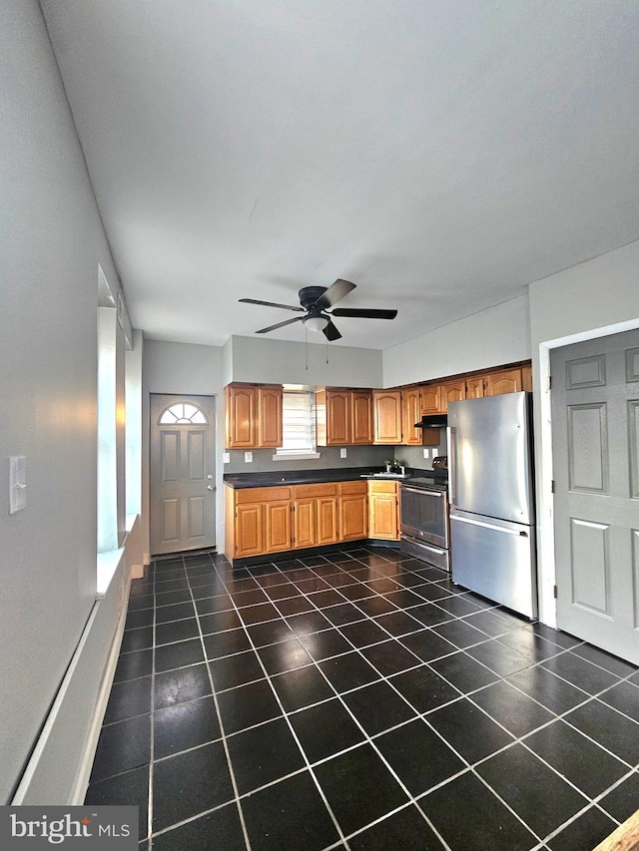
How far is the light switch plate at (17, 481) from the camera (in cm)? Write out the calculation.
Endpoints: (17, 455), (17, 512)
Actual size ≈ 14.0 cm
Size in the image = 512 − 455 = 57 px
Focal length ≈ 370 px
Depth = focal length × actual size / size in the image = 370 × 14.0 / 57 = 90.9 cm
